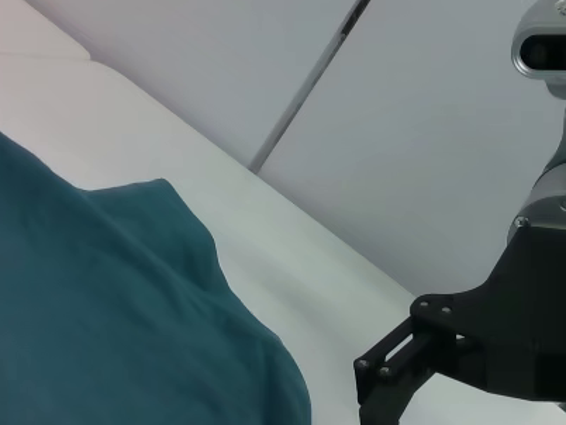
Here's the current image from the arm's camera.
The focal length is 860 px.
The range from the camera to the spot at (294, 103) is 866 mm.
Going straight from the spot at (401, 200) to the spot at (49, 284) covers 464 mm.
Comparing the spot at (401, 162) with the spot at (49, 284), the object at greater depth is the spot at (401, 162).
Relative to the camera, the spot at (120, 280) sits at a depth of 500 mm.
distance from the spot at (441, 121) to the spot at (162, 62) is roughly 290 mm
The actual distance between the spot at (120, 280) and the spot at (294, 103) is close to 409 mm.
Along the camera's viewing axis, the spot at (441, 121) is 832 mm out.
